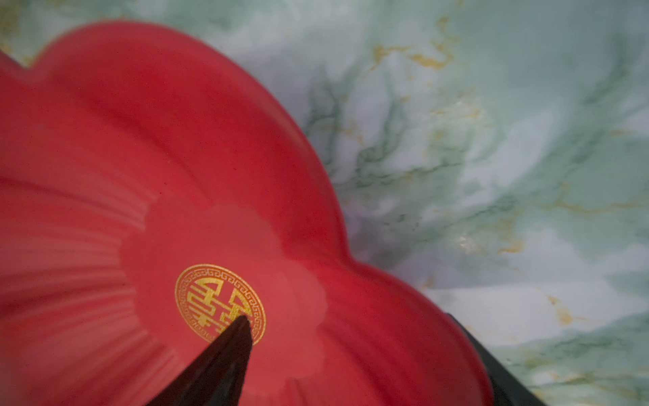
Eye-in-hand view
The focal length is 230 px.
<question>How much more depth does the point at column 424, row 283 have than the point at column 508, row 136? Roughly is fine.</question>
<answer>2 cm.</answer>
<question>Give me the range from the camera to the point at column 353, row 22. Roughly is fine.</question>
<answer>8 cm.</answer>
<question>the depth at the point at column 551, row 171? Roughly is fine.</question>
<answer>9 cm.</answer>
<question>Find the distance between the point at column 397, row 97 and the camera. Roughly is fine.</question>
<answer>9 cm.</answer>
